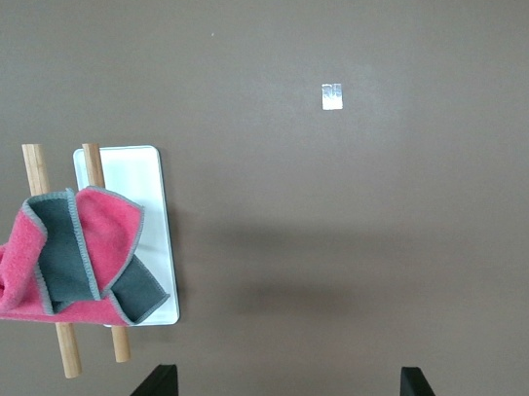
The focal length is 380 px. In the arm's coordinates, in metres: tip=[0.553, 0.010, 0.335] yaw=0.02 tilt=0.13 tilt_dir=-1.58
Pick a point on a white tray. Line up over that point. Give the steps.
White tray: at (132, 173)
Spot straight below the gripper: (307, 221)
Error right in the image ≈ -0.223 m
Error up in the image ≈ 0.068 m
Image right, in the arm's axes = (cos(yaw), sin(yaw)) = (cos(0.02), sin(0.02)) = (1.000, 0.020)
Image up, in the arm's axes = (-sin(yaw), cos(yaw)) = (-0.020, 1.000)
Move = error right · image right + error up · image up = -0.223 · (1.000, 0.020) + 0.068 · (-0.020, 1.000) = (-0.224, 0.064) m
Target = tip + move = (0.553, 0.010) + (-0.224, 0.064) = (0.329, 0.074) m
Distance to move = √((-0.224)² + 0.064²) = 0.233 m
Lined up to begin with (within 0.02 m)? 0.233 ≥ 0.02, so no
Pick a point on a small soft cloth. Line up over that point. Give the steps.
Small soft cloth: at (70, 266)
Spot straight below the gripper: (307, 221)
Error right in the image ≈ -0.220 m
Error up in the image ≈ -0.008 m
Image right, in the arm's axes = (cos(yaw), sin(yaw)) = (cos(0.02), sin(0.02)) = (1.000, 0.020)
Image up, in the arm's axes = (-sin(yaw), cos(yaw)) = (-0.020, 1.000)
Move = error right · image right + error up · image up = -0.220 · (1.000, 0.020) + (-0.008) · (-0.020, 1.000) = (-0.220, -0.012) m
Target = tip + move = (0.553, 0.010) + (-0.220, -0.012) = (0.333, -0.002) m
Distance to move = √((-0.220)² + (-0.012)²) = 0.220 m
Lined up to begin with (within 0.02 m)? 0.220 ≥ 0.02, so no
